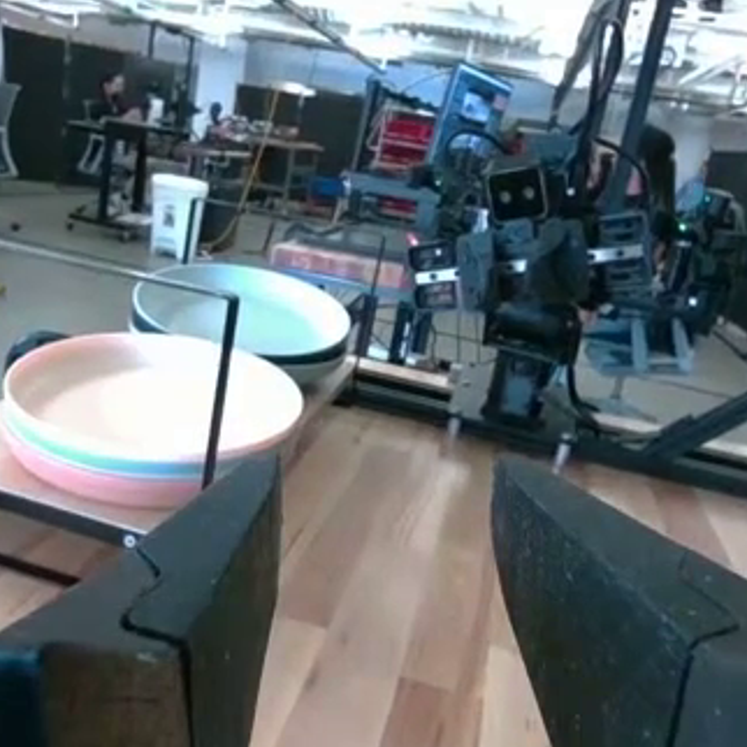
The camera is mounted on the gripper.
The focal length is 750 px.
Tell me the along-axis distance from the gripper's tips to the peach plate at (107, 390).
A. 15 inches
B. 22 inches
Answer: A.
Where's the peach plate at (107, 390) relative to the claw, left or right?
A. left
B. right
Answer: A.
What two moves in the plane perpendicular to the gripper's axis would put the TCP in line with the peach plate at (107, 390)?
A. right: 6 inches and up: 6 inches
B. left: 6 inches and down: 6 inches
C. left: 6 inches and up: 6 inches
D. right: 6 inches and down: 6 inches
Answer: B.
